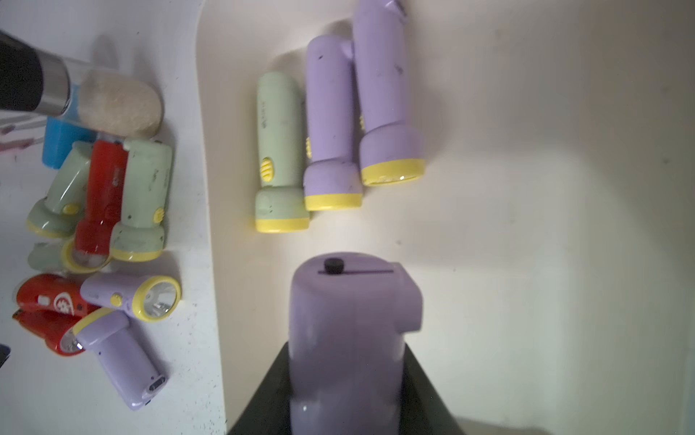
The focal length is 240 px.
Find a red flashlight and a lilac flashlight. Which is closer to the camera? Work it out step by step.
Red flashlight: at (109, 156), depth ~ 26.8 cm
Lilac flashlight: at (331, 175), depth ~ 17.5 cm
Compare the depths: 17.5 < 26.8
Answer: lilac flashlight
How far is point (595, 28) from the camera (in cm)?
15.8
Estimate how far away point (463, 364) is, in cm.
20.1
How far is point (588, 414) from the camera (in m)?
0.176
